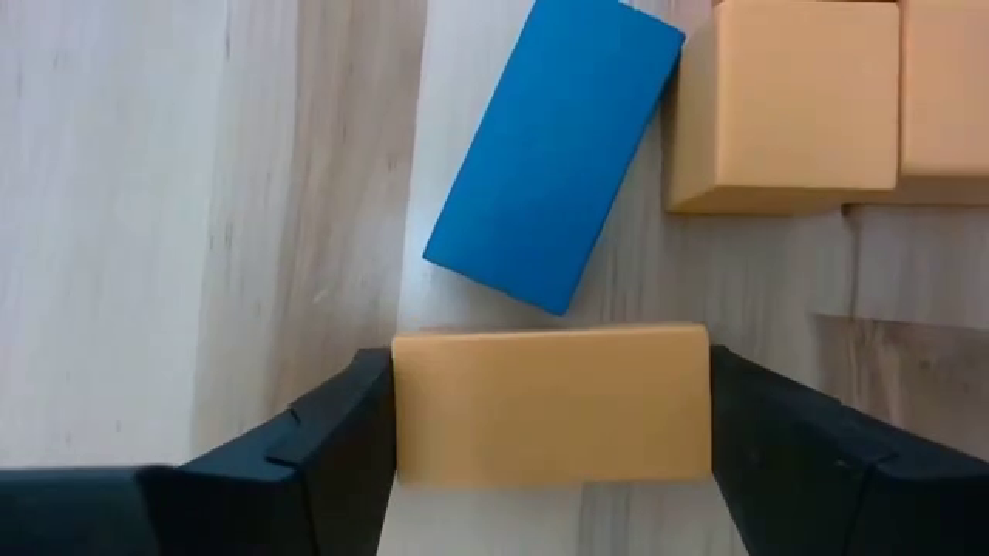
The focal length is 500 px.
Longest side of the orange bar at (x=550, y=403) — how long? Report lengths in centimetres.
5.7 cm.

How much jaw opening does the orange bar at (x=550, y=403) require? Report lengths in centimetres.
2.9 cm.

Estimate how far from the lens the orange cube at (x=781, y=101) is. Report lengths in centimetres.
7.8 cm.

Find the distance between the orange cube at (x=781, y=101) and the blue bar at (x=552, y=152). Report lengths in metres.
0.038 m.

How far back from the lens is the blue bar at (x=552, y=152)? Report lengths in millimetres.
94 mm.

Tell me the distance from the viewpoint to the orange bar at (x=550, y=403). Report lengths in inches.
3.7 in.

